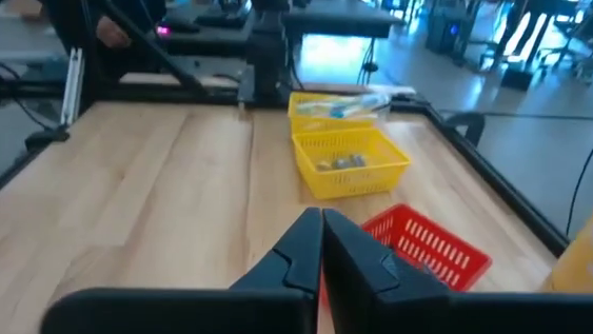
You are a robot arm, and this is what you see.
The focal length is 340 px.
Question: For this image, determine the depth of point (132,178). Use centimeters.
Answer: about 49.7 cm

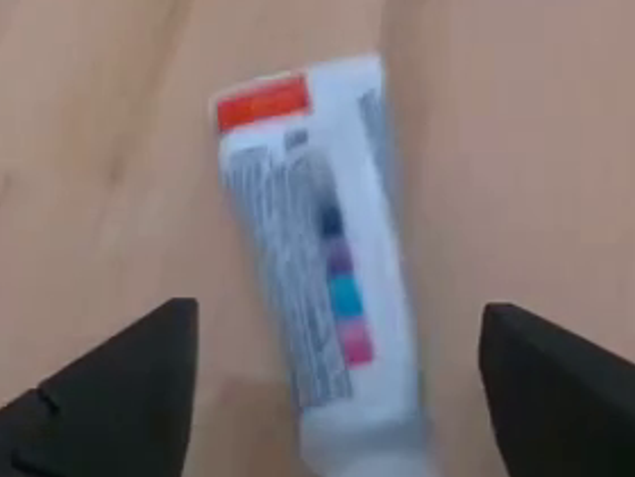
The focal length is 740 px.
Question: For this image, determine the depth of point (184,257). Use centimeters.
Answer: about 14.4 cm

